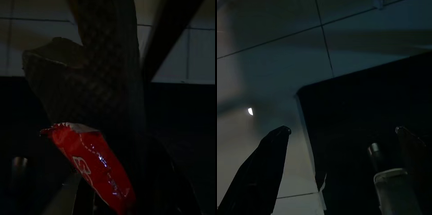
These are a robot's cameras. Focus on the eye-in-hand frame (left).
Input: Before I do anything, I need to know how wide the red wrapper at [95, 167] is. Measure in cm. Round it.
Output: around 1 centimetre
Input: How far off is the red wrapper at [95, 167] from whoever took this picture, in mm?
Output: around 57 millimetres
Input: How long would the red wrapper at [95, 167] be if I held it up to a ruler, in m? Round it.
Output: around 0.03 metres
